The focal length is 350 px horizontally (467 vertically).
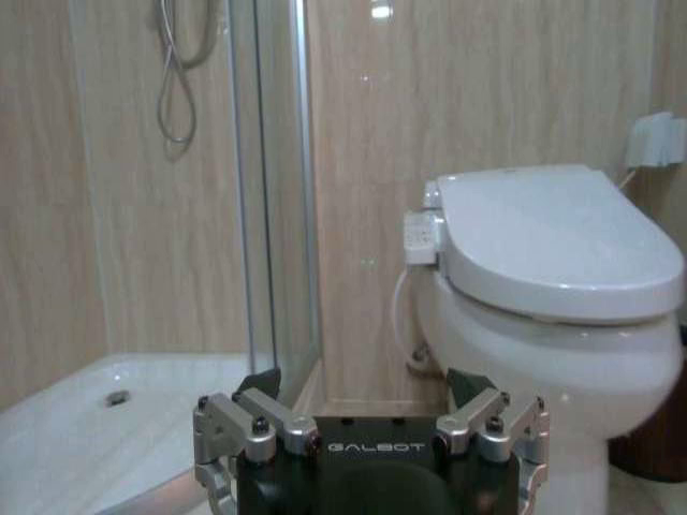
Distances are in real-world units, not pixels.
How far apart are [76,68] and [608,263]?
1614mm

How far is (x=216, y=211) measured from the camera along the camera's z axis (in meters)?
1.227

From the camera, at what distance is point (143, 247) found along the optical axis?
1269mm

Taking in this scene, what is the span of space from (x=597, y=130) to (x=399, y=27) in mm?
659

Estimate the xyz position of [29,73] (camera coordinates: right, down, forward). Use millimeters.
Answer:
(-994, -440, 1079)

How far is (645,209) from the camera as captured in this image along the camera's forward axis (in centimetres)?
105.6

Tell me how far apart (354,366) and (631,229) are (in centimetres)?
85.4

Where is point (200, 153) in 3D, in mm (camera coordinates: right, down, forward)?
(-519, -285, 1215)

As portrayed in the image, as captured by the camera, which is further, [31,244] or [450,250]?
[31,244]

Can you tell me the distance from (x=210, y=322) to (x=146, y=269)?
281 millimetres

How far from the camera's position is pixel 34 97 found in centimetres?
109.1

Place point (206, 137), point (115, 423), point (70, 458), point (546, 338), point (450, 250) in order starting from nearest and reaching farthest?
1. point (546, 338)
2. point (450, 250)
3. point (70, 458)
4. point (115, 423)
5. point (206, 137)

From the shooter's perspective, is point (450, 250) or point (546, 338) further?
point (450, 250)

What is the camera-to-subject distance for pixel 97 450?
911 mm

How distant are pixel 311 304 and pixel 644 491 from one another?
0.980m

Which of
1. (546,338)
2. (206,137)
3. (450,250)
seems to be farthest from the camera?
(206,137)

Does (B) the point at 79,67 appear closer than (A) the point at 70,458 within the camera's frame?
No

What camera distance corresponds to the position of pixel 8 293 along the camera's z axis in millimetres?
1002

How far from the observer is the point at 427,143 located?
1132 mm

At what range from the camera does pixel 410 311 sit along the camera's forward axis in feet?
3.876

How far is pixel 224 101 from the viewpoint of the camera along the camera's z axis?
3.802 feet

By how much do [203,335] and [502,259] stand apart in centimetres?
108.3

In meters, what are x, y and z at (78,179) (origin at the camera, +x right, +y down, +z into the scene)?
(-0.957, -0.219, 1.224)
